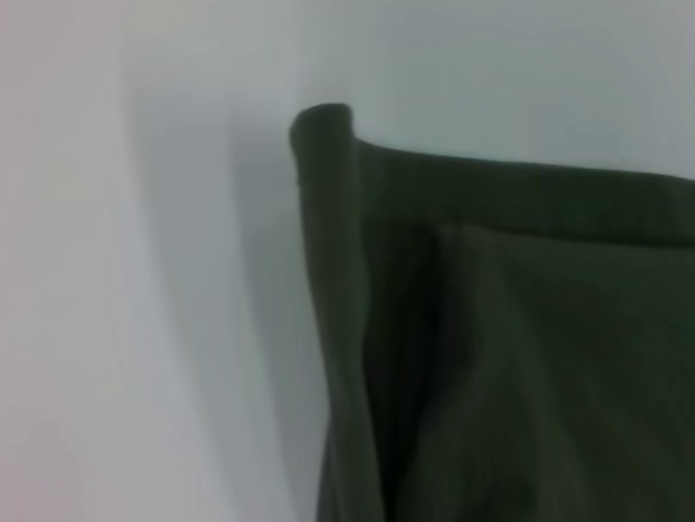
Which is closer to the camera if you compare the point at <405, 467> and the point at <689, 179>? Answer in a sentence.
=> Of the two, the point at <405, 467> and the point at <689, 179>, the one nearest the camera is the point at <405, 467>.
The point at <405, 467> to the shirt located at <348, 211>, how far? Answer in a sentence.
=> From the point at <405, 467> to the shirt located at <348, 211> it is 0.062 metres.
Less than 0.5 metres between the lens and the shirt located at <348, 211>?
=> yep
What's the camera's distance to the point at <300, 205>? Answer in a sentence.
=> The picture puts the point at <300, 205> at a depth of 0.214 metres.
How much distance separates the camera from the point at <183, 149>? Answer in a sentence.
=> The point at <183, 149> lies at roughly 0.208 metres from the camera.
What distance separates the point at <359, 346> from the camera? Answer in a sentence.
=> The camera's distance to the point at <359, 346> comes out to 0.205 metres.
